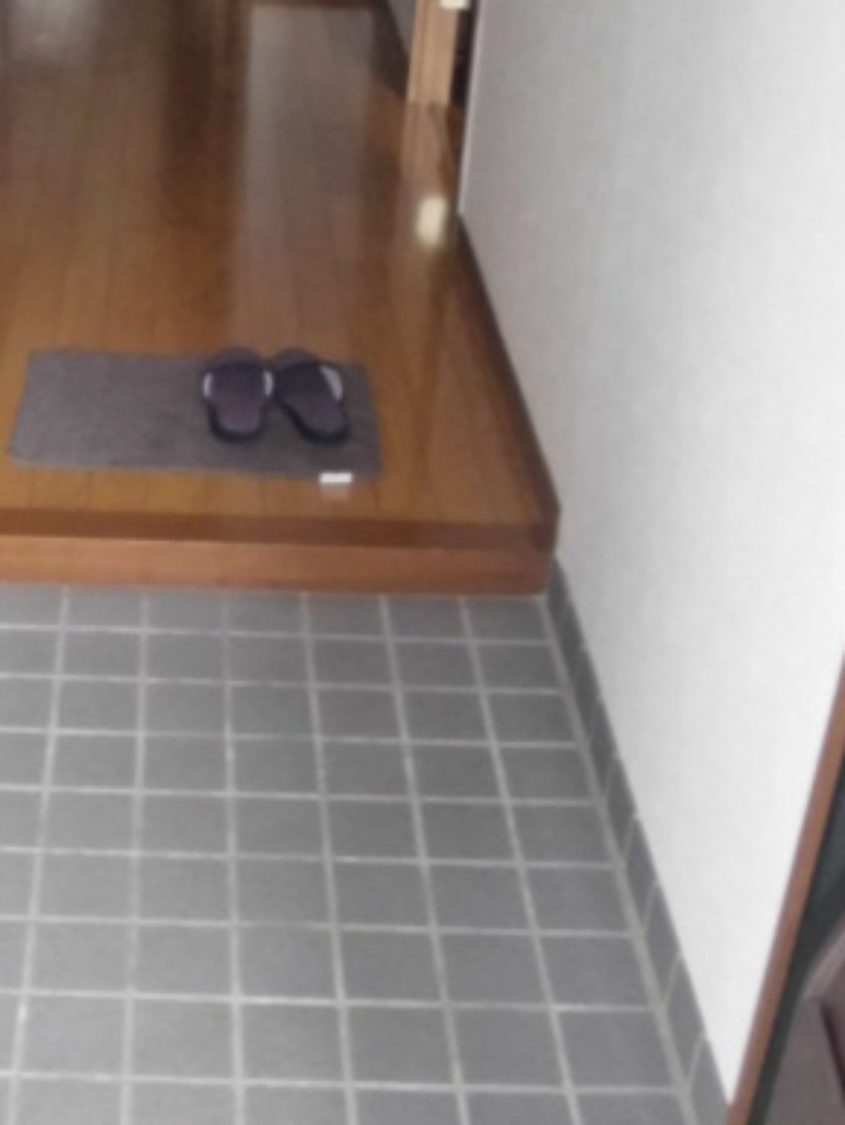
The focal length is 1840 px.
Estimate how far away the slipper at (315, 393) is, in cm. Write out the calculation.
Edges: (310, 354), (310, 442)
True size across the line of sight ≈ 12.8 cm
Size in the image = 442 - 354 = 88 px
Distance from the camera = focal length × true size / size in the image = 1840 × 12.8 / 88 = 267.6 cm
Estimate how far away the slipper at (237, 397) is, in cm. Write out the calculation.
Edges: (236, 349), (236, 444)
True size across the line of sight ≈ 13.7 cm
Size in the image = 444 - 349 = 95 px
Distance from the camera = focal length × true size / size in the image = 1840 × 13.7 / 95 = 265.3 cm
